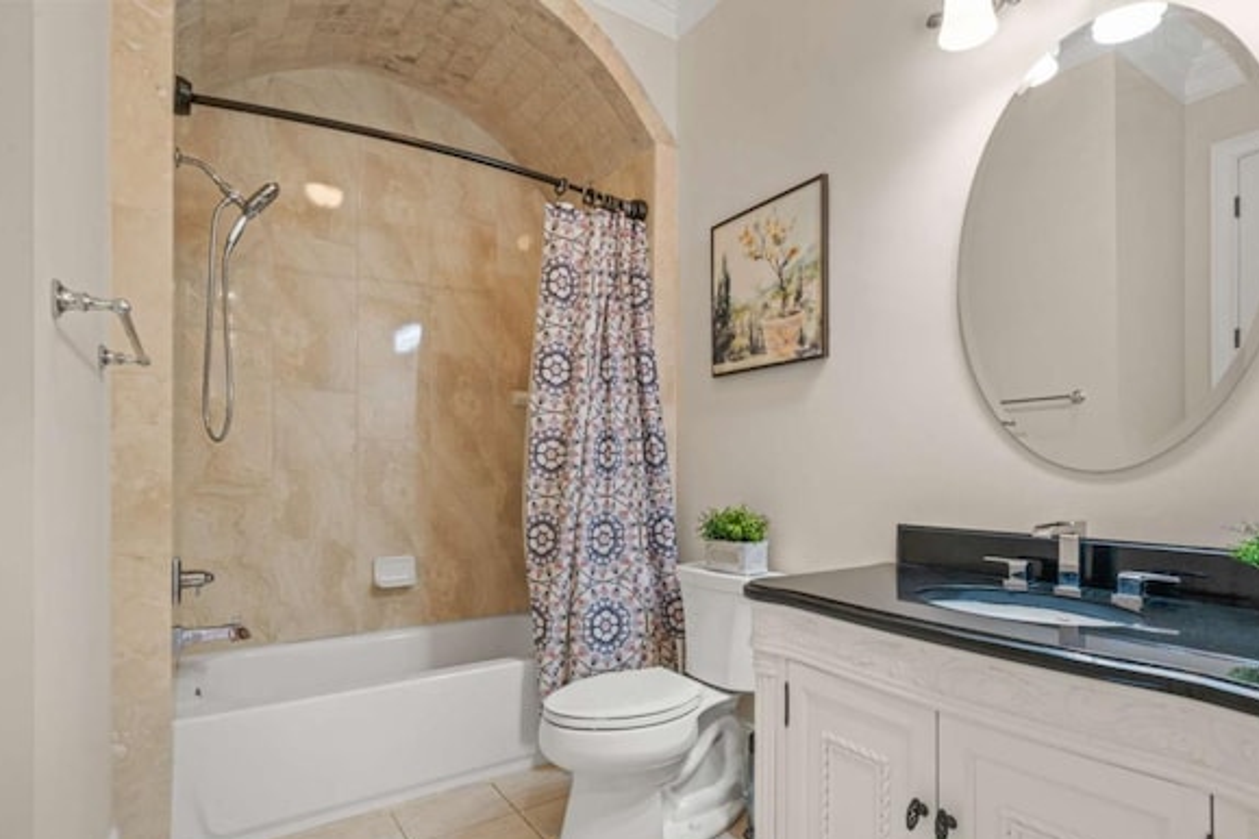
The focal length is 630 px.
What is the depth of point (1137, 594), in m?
1.142
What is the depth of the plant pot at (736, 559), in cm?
193.5
